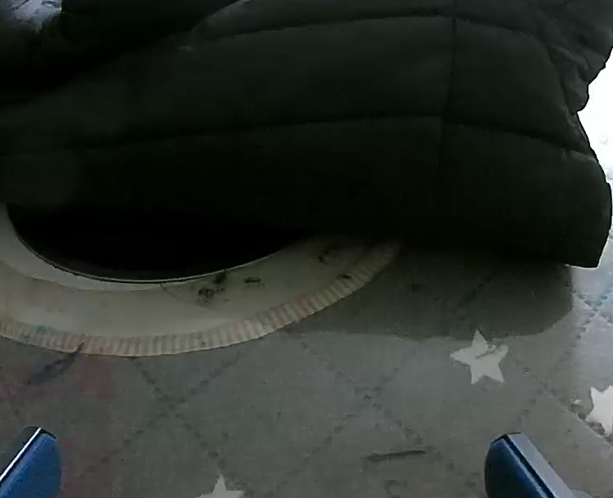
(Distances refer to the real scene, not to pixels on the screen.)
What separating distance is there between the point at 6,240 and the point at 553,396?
307 mm

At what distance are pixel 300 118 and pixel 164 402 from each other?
133 mm

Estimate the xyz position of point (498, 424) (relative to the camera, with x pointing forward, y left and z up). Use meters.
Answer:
(0.186, -0.080, -0.070)

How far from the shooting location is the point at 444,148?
0.681 feet

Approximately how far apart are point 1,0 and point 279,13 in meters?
0.17

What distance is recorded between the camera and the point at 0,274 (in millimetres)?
248

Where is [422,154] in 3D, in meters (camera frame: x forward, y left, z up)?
(0.210, -0.050, 0.040)

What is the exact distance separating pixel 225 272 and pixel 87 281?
7.3 cm

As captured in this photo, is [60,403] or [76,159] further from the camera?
[76,159]

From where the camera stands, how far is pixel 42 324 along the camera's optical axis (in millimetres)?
222

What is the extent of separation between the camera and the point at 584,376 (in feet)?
0.65

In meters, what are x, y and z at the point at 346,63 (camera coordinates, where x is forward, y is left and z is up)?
(0.206, -0.018, 0.080)

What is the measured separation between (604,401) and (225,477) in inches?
6.55

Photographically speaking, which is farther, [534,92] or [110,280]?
[110,280]

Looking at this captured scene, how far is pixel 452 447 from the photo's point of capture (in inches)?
7.08

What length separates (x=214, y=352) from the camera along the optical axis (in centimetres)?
21.3

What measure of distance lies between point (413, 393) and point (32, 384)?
0.17 meters

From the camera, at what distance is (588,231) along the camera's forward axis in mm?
213

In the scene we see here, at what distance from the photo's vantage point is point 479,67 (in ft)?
0.66

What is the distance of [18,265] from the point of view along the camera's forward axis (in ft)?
0.83
